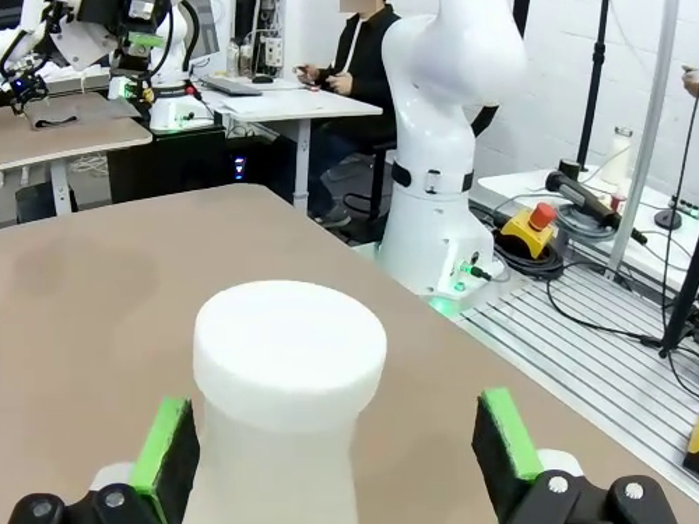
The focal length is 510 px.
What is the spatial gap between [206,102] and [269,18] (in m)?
2.952

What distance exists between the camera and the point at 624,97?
2123mm

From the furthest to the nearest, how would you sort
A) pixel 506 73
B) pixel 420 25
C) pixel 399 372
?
1. pixel 420 25
2. pixel 506 73
3. pixel 399 372

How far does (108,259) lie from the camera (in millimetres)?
508

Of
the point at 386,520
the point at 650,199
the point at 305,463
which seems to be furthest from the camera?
the point at 650,199

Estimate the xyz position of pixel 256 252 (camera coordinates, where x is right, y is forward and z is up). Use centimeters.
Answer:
(-10.1, 54.4, 1.1)

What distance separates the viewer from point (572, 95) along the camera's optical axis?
2.367m

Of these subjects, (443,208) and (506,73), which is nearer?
(506,73)

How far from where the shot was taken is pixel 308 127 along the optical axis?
1848 millimetres

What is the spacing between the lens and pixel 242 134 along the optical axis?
2.542 metres

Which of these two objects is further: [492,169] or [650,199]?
[492,169]

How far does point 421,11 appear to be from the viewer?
304.2 cm

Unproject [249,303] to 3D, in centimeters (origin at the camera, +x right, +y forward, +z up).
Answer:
(-2.6, 12.8, -1.1)

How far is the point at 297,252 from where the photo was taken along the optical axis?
551 mm

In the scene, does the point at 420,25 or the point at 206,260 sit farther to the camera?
the point at 420,25

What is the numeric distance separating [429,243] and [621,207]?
57.6 centimetres

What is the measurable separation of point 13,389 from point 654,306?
899 millimetres

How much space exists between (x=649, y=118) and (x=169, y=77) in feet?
4.538

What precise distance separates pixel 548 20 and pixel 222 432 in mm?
2822

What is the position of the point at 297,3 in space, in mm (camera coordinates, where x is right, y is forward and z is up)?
(-456, 4127, 2324)

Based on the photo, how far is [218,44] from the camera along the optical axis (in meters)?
2.452

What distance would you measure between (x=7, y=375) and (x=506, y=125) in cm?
285.3

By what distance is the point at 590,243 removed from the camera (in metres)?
0.884
